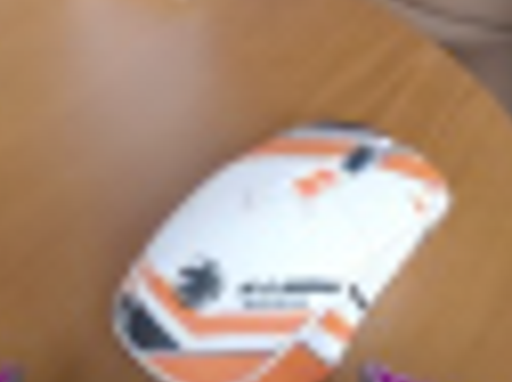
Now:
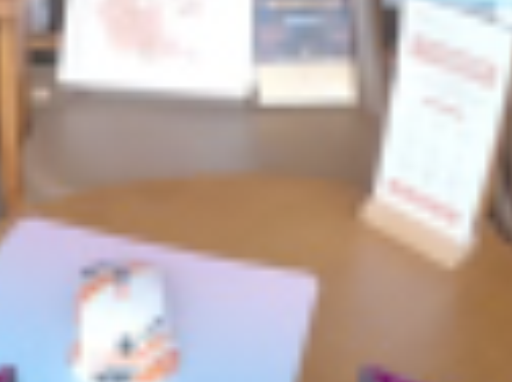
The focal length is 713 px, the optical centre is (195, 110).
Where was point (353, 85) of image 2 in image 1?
out of view
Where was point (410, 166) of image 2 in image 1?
out of view
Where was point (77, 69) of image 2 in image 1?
out of view
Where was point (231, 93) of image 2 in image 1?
out of view
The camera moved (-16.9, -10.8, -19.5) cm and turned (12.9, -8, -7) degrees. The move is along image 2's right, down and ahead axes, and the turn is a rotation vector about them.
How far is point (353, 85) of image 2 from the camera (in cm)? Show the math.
In image 1: out of view, so can't triangulate
Estimated depth ≈ 106.8 cm
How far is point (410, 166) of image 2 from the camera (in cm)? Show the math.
In image 1: out of view, so can't triangulate
Estimated depth ≈ 59.8 cm
